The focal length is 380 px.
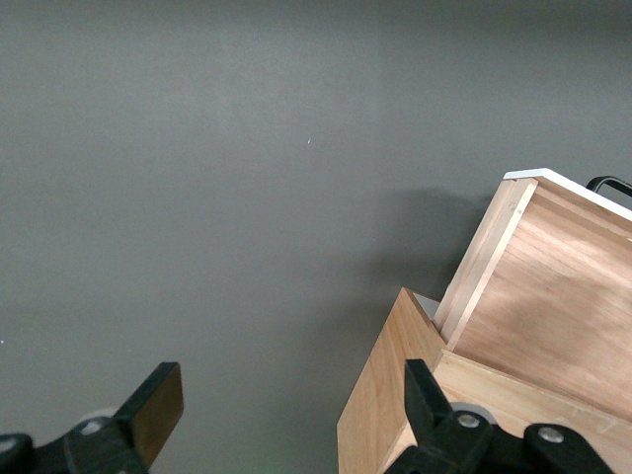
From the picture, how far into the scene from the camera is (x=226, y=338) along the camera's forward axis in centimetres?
59.9

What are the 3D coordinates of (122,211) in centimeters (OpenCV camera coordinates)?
(-28.9, -4.3, 56.1)

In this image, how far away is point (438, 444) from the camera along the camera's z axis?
0.307 feet

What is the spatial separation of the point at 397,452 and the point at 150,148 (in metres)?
0.497

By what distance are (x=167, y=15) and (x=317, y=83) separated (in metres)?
0.218

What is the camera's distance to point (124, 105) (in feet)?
1.736

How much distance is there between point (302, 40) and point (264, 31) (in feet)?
0.173

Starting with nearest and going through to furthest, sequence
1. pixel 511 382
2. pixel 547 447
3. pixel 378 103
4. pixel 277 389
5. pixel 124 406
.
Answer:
pixel 547 447 < pixel 124 406 < pixel 511 382 < pixel 378 103 < pixel 277 389

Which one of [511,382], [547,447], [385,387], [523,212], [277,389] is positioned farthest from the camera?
[277,389]

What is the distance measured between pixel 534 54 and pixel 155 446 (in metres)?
0.599

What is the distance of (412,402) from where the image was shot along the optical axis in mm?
138

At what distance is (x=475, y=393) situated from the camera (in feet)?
1.236

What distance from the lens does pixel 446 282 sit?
57.2 cm

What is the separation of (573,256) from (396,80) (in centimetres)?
31.1

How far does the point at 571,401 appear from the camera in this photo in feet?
1.257

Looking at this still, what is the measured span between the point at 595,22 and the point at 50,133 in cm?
75.4

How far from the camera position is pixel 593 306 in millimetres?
449

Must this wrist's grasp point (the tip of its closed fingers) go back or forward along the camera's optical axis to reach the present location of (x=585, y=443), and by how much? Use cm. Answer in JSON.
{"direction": "back", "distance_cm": 6.9}

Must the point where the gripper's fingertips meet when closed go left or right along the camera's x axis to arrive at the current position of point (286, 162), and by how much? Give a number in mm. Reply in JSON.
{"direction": "left", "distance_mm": 35}

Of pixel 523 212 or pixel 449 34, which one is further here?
pixel 449 34

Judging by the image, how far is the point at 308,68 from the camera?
51.5cm

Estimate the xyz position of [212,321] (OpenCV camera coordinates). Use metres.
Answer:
(-0.165, 0.124, 0.593)

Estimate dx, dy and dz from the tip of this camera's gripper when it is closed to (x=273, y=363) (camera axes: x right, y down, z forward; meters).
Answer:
(-0.063, 0.132, 0.442)

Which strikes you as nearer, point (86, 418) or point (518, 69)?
point (518, 69)

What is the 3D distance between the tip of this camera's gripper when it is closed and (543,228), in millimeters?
384

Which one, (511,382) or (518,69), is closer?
(511,382)

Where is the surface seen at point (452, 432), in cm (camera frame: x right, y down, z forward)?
(3.5, 5.1, 10.1)
